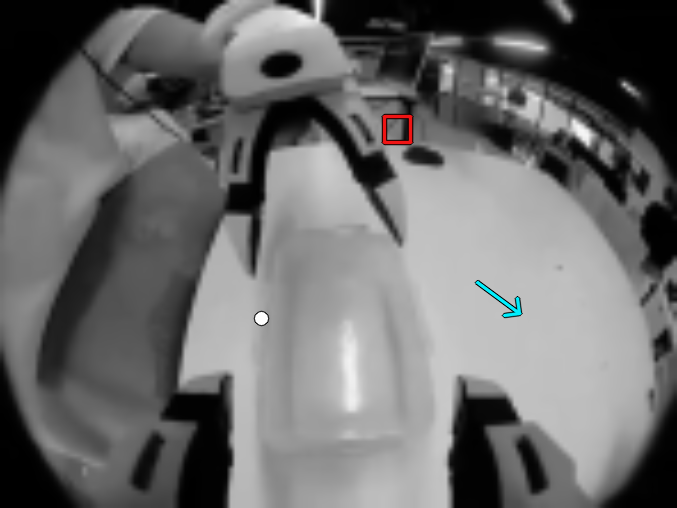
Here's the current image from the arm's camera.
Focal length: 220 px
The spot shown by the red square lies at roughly 294.2 centimeters from the camera.
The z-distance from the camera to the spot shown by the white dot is 22.8 centimeters.
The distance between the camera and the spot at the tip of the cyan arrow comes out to 21.7 centimeters.
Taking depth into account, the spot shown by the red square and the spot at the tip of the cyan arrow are 361.7 centimeters apart.
